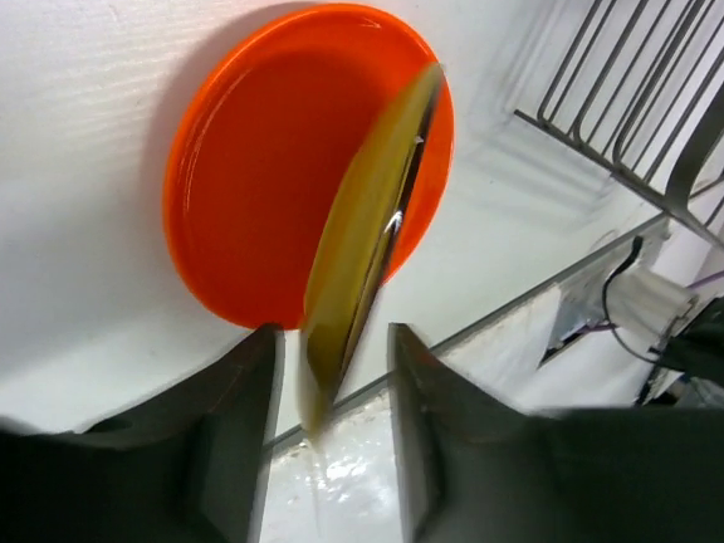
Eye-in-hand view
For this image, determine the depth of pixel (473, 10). 239 mm.
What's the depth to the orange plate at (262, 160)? 204 mm.
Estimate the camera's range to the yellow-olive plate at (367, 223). 141 mm.
